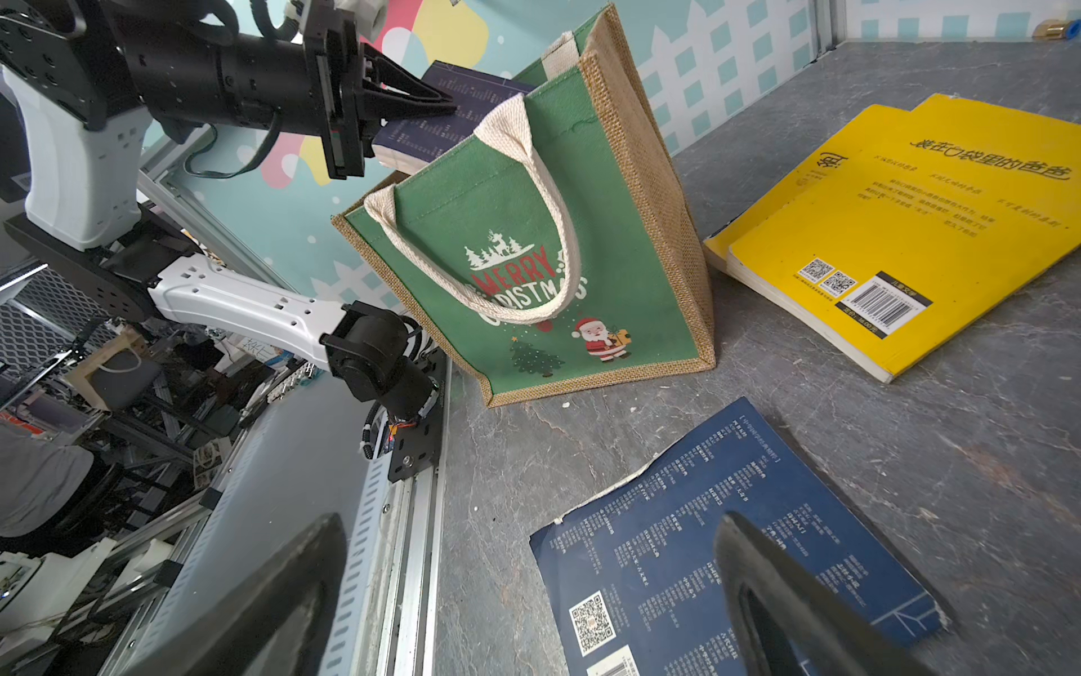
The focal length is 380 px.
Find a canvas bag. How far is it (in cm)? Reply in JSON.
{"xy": [535, 247], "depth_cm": 28.7}
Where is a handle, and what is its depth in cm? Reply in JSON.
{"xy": [504, 132], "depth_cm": 23.2}
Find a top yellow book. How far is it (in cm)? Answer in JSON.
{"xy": [947, 214], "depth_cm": 26.4}
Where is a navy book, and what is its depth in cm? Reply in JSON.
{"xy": [625, 557], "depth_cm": 24.9}
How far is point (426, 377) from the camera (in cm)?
49.6
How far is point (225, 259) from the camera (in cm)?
65.0
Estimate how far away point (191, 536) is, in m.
0.62
